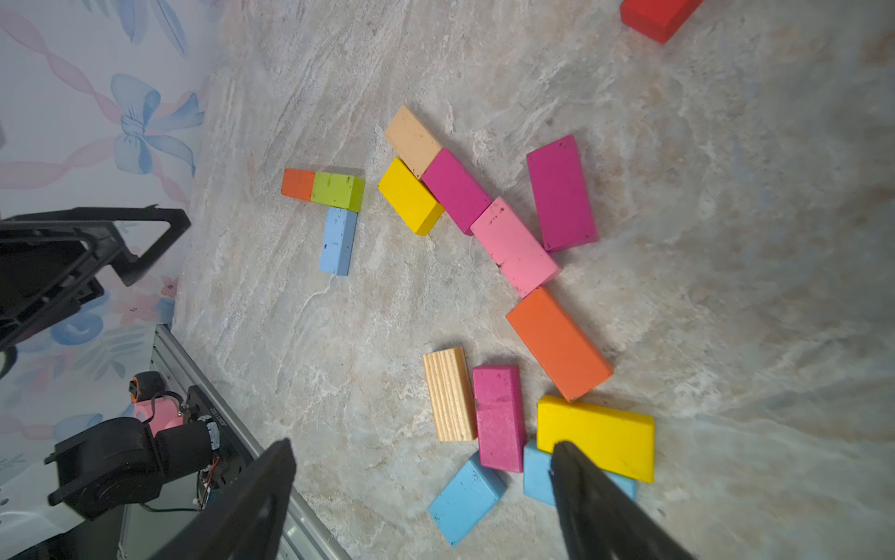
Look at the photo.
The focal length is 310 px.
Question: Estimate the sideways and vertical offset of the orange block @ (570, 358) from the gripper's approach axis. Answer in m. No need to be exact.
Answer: 0.08 m to the right, then 0.03 m down

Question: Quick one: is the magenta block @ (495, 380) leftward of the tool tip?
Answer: no

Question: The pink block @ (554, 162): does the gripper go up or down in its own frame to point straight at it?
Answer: up

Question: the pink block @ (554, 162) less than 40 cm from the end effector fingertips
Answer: yes

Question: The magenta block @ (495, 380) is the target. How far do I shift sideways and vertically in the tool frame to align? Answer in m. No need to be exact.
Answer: 0.04 m to the right, then 0.06 m down

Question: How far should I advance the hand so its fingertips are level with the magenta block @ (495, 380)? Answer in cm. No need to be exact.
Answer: 10 cm

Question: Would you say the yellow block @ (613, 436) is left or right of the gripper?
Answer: right

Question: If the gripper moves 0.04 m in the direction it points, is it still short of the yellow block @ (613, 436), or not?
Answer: yes

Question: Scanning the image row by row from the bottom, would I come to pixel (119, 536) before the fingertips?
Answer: yes

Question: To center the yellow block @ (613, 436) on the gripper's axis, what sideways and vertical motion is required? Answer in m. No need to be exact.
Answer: 0.10 m to the right, then 0.06 m down

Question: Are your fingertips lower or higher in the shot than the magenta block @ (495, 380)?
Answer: lower

